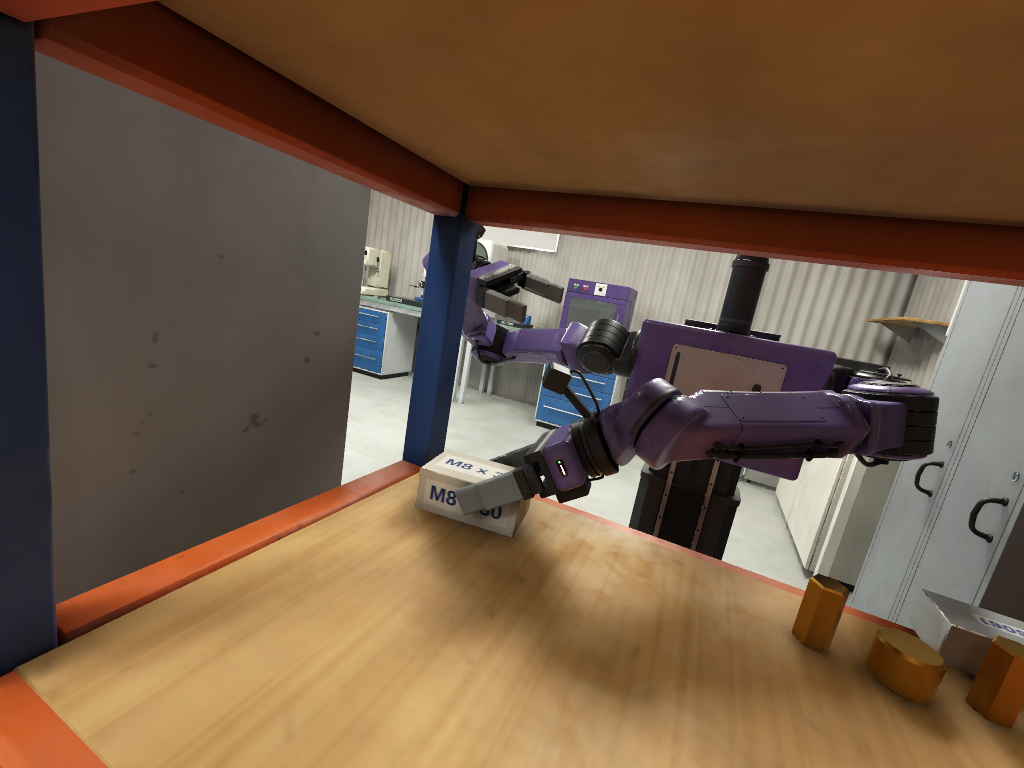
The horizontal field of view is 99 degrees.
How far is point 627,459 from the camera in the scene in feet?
1.537

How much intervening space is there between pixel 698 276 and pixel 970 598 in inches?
143.65

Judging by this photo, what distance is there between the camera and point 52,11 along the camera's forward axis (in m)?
0.186

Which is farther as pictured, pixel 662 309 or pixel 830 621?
pixel 662 309

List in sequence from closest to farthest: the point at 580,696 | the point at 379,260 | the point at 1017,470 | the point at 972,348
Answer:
the point at 580,696, the point at 1017,470, the point at 972,348, the point at 379,260

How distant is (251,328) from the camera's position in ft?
1.628

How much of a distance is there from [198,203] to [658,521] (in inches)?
42.46

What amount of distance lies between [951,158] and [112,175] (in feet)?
1.948

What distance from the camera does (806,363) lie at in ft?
2.549

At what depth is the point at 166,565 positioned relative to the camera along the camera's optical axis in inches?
14.02

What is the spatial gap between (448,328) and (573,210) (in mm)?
219

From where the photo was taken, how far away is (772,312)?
158.72 inches

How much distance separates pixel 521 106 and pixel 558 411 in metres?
3.929

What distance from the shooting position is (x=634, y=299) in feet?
13.621

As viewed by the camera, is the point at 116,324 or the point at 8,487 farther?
the point at 116,324

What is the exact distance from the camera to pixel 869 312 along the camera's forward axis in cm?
372.7

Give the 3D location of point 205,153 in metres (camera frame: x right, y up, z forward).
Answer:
(-0.287, 0.216, 0.414)

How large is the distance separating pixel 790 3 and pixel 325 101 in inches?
12.88

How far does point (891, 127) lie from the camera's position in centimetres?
23.9

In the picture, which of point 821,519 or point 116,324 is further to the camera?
point 821,519

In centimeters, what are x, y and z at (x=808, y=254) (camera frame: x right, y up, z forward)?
(28.1, 12.3, 41.9)

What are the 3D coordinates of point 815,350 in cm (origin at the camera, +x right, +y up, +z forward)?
(53.0, 5.9, 77.1)

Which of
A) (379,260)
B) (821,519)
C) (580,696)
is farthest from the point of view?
(379,260)
